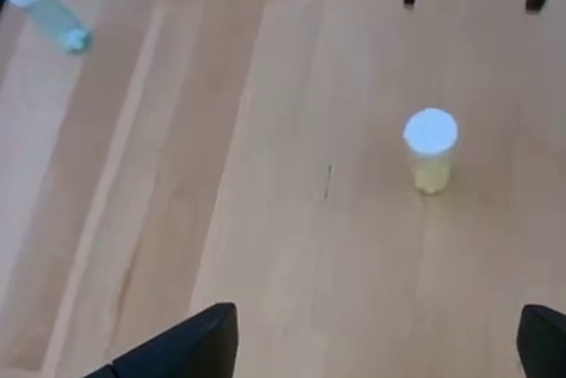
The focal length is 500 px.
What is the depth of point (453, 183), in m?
0.31
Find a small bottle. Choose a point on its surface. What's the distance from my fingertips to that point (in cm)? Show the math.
Where the fingertips would meet: pixel (377, 336), depth: about 11.0 cm
Small bottle: pixel (430, 127), depth: about 25.4 cm
Ahead = object depth - fingertip depth = 25.4 - 11.0 = 14.4 cm
Right of the fingertips: about 4.1 cm
Down from the fingertips: about -8.0 cm
Total distance = sqrt(ahead^2 + right^2 + down^2) = sqrt(14.4^2 + 4.1^2 + (-8.0)^2) = 17.0 cm
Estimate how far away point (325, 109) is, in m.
0.34
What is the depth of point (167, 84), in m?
0.37
